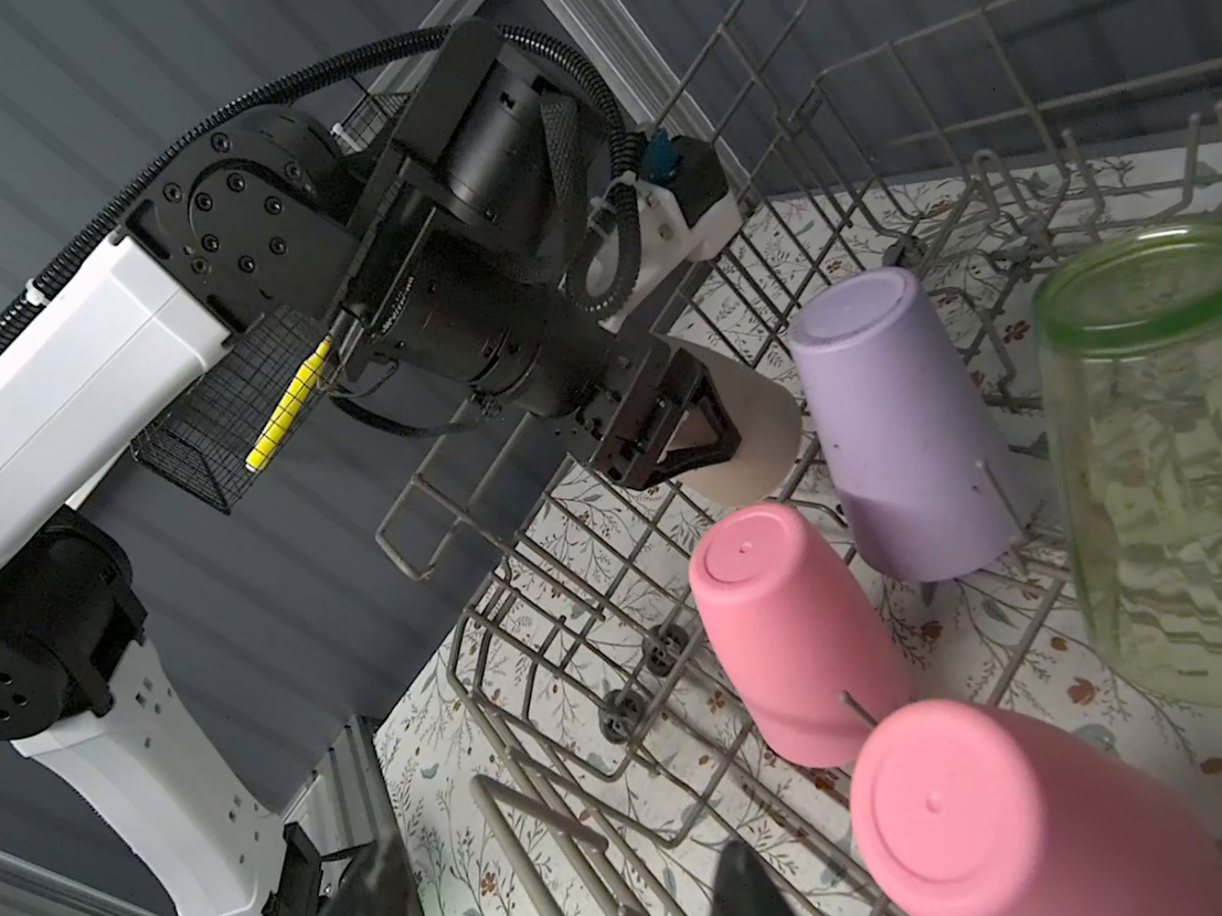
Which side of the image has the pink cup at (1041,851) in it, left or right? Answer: right
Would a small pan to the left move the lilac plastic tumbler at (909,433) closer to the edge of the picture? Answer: yes
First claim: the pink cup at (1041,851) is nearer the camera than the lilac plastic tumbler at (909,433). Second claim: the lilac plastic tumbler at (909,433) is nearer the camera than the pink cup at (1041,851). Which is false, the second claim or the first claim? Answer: the second claim
